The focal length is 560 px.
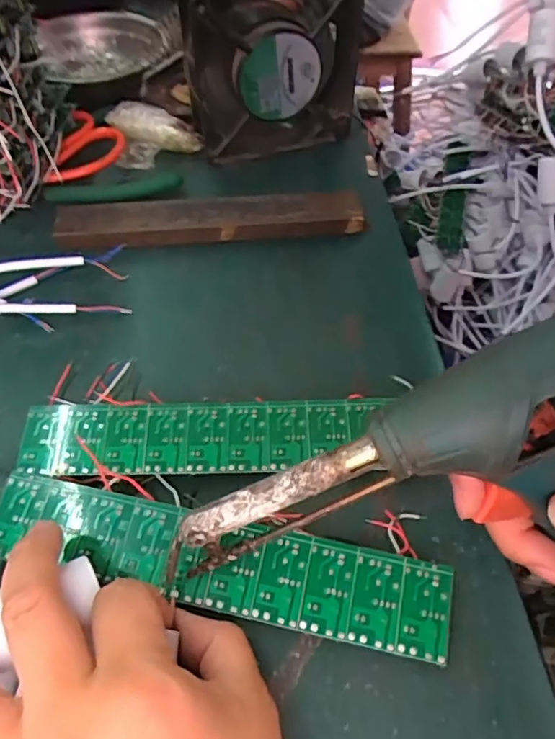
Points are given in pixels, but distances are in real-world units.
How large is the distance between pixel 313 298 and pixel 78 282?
14.8 centimetres

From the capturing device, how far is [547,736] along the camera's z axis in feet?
0.727

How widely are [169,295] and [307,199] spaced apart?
119 millimetres

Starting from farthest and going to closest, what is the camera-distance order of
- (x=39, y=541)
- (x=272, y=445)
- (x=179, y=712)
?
(x=272, y=445) → (x=39, y=541) → (x=179, y=712)

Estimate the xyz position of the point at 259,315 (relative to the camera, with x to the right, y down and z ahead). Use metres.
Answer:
(-0.011, -0.033, 0.343)

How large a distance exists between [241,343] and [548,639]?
227mm

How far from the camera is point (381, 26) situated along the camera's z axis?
1191 millimetres

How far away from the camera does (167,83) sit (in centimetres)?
47.6

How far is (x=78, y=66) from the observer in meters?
0.516

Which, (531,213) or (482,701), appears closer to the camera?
(482,701)

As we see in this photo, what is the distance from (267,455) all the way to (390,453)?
0.312 feet

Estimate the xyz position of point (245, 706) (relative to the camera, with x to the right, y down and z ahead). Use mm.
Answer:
(-11, 114, 191)

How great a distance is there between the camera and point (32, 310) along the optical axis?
1.092 feet

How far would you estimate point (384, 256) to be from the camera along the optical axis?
15.06 inches

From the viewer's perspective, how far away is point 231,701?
0.618 ft

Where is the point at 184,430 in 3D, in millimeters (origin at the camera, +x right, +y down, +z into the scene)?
(-46, 31, 283)

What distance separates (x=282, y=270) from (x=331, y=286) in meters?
0.034

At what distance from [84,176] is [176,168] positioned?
0.226ft

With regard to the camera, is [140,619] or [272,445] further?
[272,445]

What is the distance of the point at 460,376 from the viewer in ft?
0.642

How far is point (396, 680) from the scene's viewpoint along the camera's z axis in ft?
0.758

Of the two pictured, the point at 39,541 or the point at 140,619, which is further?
the point at 39,541

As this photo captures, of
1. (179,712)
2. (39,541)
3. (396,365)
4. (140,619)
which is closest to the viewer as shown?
(179,712)
